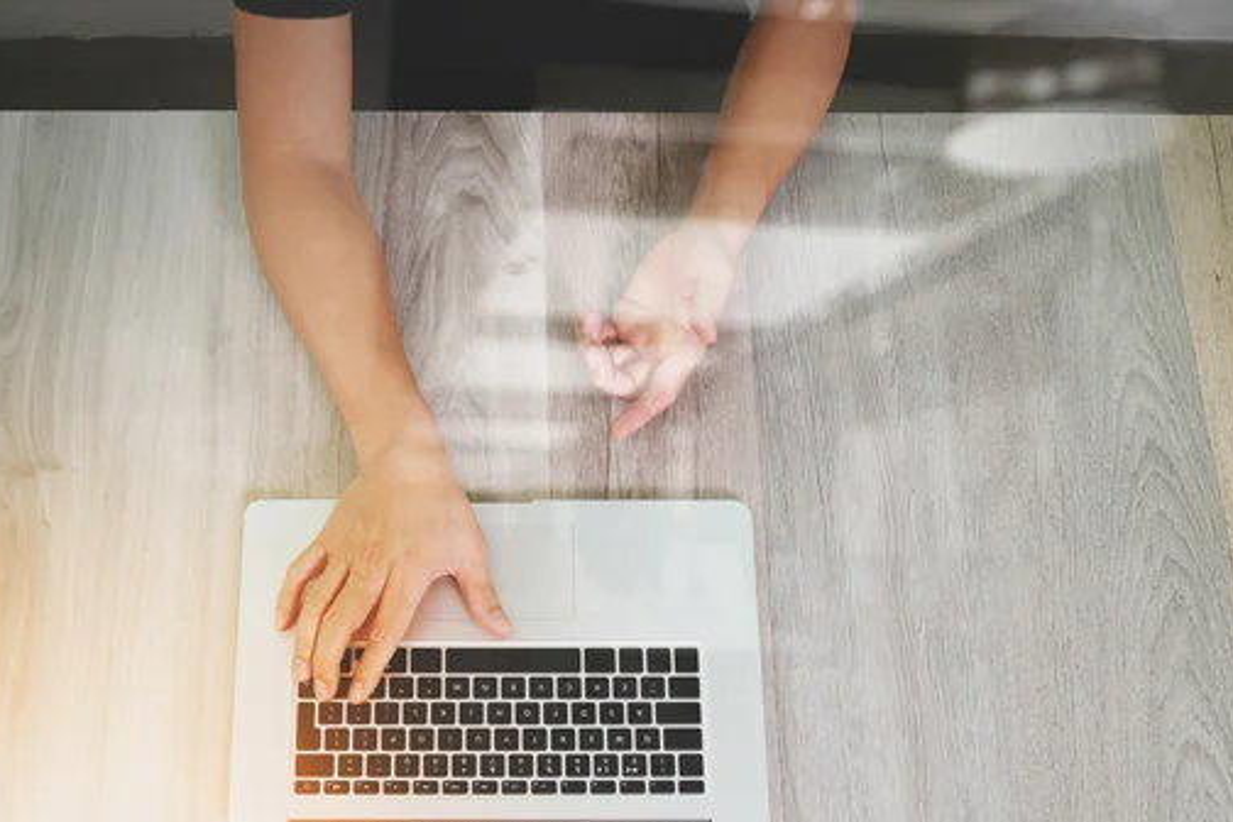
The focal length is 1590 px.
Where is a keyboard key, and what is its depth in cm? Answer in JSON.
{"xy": [512, 661], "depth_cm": 109.6}
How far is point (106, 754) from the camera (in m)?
1.09
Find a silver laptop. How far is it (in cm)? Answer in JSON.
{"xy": [524, 703], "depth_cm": 108.7}
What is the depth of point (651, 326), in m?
1.20
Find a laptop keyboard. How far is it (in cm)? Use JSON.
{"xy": [510, 722], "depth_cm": 108.2}
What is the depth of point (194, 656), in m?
1.11
